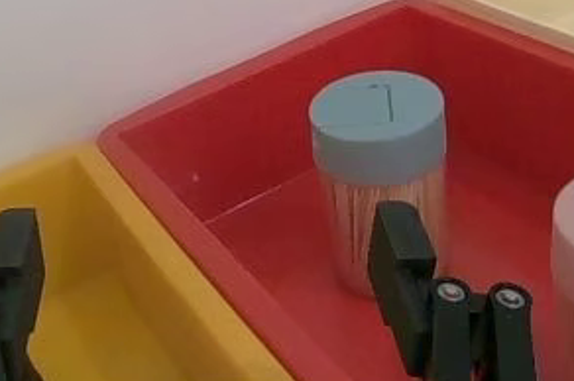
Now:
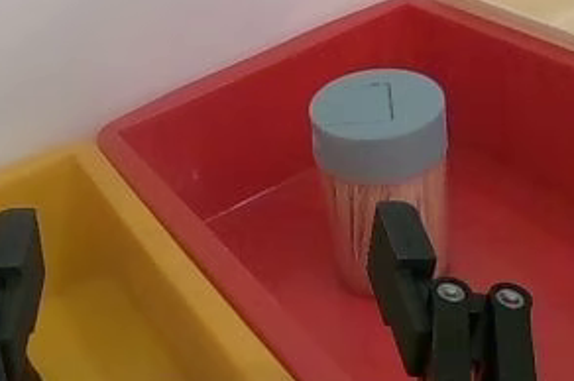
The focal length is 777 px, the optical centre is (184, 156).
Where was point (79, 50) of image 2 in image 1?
[80, 51]
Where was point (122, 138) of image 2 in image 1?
[123, 140]
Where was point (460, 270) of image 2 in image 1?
[460, 270]
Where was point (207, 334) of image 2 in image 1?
[207, 335]
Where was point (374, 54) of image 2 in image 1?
[374, 55]
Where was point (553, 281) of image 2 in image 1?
[552, 282]
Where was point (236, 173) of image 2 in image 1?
[237, 175]
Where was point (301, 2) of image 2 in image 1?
[301, 4]
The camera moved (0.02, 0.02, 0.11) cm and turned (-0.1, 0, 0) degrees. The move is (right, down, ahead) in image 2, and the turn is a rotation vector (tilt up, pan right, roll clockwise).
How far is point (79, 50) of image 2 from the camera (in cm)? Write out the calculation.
In image 1: (80, 51)
Lens distortion: small
With the camera's turn undone = (80, 51) rotated by (0.1, 0, 0) degrees = (80, 50)
Parallax in x = 80 - 79 = 1 px, too small to triangulate
Depth ≈ 34.8 cm
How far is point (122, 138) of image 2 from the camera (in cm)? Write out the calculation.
In image 1: (123, 140)
Lens distortion: small
With the camera's turn undone = (123, 140) rotated by (0.1, 0, 0) degrees = (123, 139)
Parallax in x = 123 - 122 = 1 px, too small to triangulate
Depth ≈ 35.5 cm
